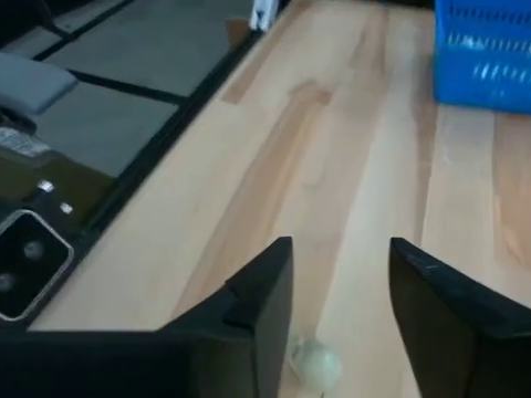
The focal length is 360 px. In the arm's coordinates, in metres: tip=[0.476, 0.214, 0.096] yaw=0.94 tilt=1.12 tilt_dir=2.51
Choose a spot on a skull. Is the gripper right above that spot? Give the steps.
Skull: at (315, 363)
Where the gripper would land: (337, 353)
Gap right in the image ≈ -0.010 m
Gap up in the image ≈ -0.005 m
Image right, in the arm's axes = (cos(yaw), sin(yaw)) = (cos(0.94), sin(0.94)) = (0.590, 0.808)
Image up, in the arm's axes = (-sin(yaw), cos(yaw)) = (-0.808, 0.590)
Move = gap right × image right + gap up × image up = -0.010 × (0.590, 0.808) + (-0.005) × (-0.808, 0.590) = (-0.002, -0.011) m
New position = tip + move = (0.476, 0.214) + (-0.002, -0.011) = (0.474, 0.203) m
Distance to move = √((-0.002)² + (-0.011)²) = 0.011 m
Lined up (within 0.02 m)? 0.011 < 0.02, so yes
